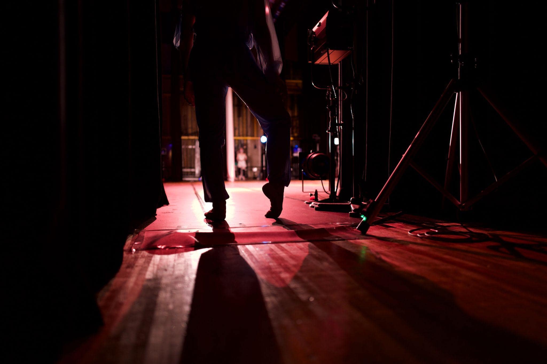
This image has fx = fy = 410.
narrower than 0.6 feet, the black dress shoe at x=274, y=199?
Yes
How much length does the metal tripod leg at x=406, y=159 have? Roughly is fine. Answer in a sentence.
The estimate for the length of the metal tripod leg at x=406, y=159 is 3 feet.
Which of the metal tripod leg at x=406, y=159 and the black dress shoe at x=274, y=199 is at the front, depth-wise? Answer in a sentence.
In the comparison between the metal tripod leg at x=406, y=159 and the black dress shoe at x=274, y=199, the closer to the camera is the metal tripod leg.
